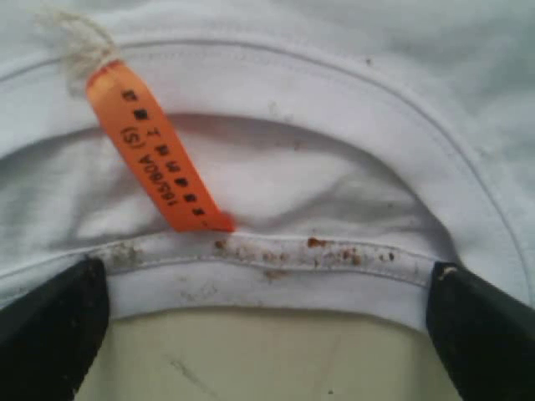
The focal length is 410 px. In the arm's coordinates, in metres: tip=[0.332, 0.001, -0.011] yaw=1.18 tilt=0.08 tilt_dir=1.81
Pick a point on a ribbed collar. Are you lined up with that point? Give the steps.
Ribbed collar: at (276, 271)
Where the gripper would land: (270, 284)
Offset right in the image: about 0.001 m
Offset up in the image: about 0.005 m
Image right, in the arm's axes = (cos(yaw), sin(yaw)) = (cos(1.18), sin(1.18)) = (0.381, 0.925)
Image up, in the arm's axes = (-sin(yaw), cos(yaw)) = (-0.925, 0.381)
Move = offset right * image right + offset up * image up = 0.001 * (0.381, 0.925) + 0.005 * (-0.925, 0.381) = (-0.004, 0.003) m
Target = tip + move = (0.332, 0.001) + (-0.004, 0.003) = (0.328, 0.004) m
Length of the move = sqrt((-0.004)^2 + 0.003^2) = 0.005 m
Lined up (within 0.02 m)? 0.005 < 0.02, so yes
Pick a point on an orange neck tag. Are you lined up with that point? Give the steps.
Orange neck tag: at (155, 146)
Where the gripper would land: (270, 284)
Offset right in the image: about -0.029 m
Offset up in the image: about 0.046 m
Image right, in the arm's axes = (cos(yaw), sin(yaw)) = (cos(1.18), sin(1.18)) = (0.381, 0.925)
Image up, in the arm's axes = (-sin(yaw), cos(yaw)) = (-0.925, 0.381)
Move = offset right * image right + offset up * image up = -0.029 * (0.381, 0.925) + 0.046 * (-0.925, 0.381) = (-0.054, -0.009) m
Target = tip + move = (0.332, 0.001) + (-0.054, -0.009) = (0.278, -0.008) m
Length of the move = sqrt((-0.054)^2 + (-0.009)^2) = 0.055 m
Lined up (within 0.02 m)? 0.055 >= 0.02, so no
